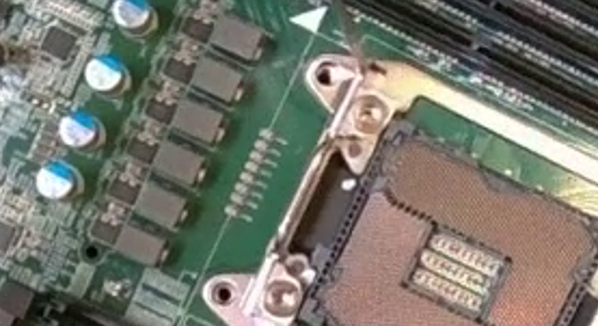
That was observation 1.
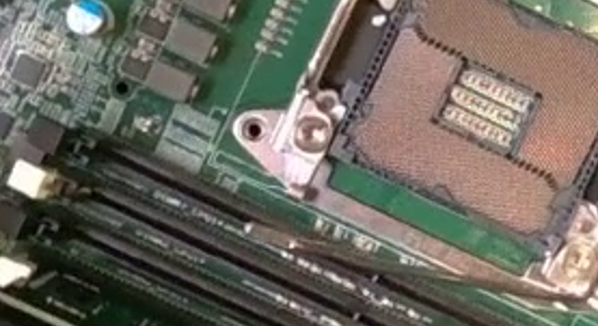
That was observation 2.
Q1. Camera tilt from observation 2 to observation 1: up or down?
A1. up

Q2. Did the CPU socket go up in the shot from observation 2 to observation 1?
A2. no

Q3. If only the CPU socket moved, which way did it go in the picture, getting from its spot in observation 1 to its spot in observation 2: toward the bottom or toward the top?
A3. toward the top

